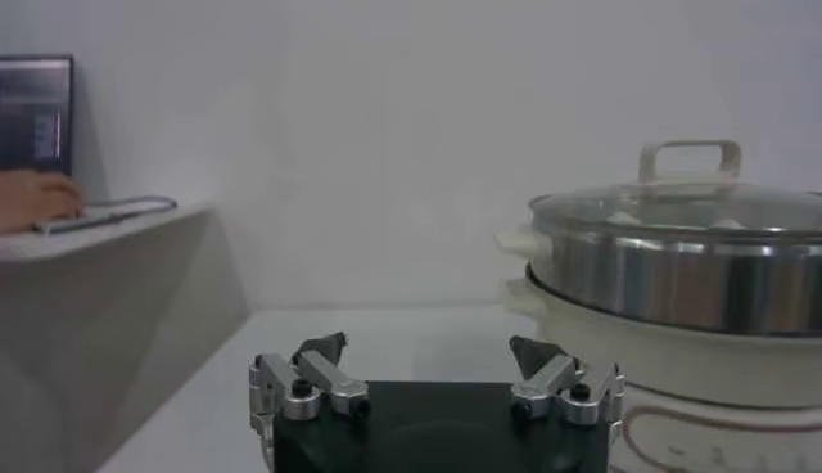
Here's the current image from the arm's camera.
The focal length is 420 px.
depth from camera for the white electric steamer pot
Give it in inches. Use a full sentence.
The camera is separated from the white electric steamer pot by 11.8in.
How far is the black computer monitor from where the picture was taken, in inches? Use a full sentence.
From the viewpoint of this photo, the black computer monitor is 27.7in away.
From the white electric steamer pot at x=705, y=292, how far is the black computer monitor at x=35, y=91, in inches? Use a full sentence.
The actual distance between the white electric steamer pot at x=705, y=292 and the black computer monitor at x=35, y=91 is close to 38.6in.
